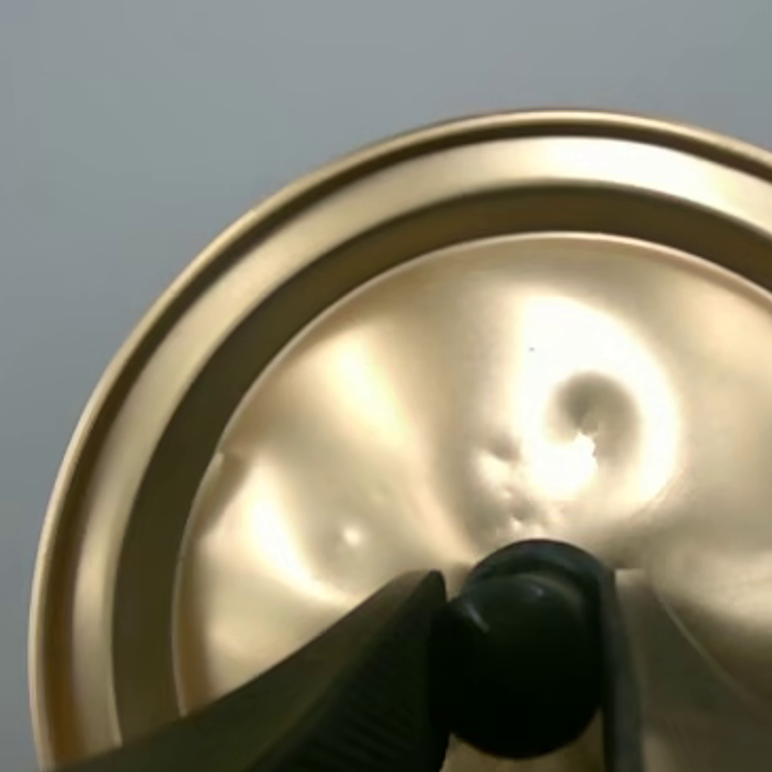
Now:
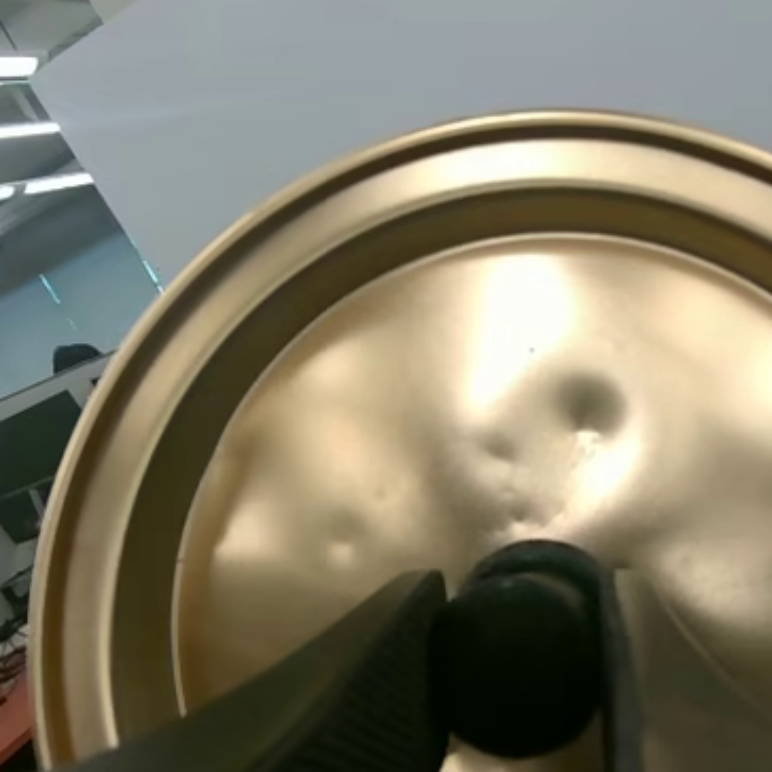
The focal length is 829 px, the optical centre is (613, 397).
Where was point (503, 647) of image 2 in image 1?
moved
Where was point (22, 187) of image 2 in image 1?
out of view
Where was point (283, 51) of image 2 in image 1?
out of view
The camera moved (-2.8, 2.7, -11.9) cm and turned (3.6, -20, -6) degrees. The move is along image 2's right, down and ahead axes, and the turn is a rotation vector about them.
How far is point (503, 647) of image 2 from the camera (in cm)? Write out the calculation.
Match in image 1: it moved, so can't triangulate
Depth ~ 11.6 cm
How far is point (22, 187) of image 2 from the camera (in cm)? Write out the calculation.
Match in image 1: out of view, so can't triangulate
Depth ~ 388.0 cm
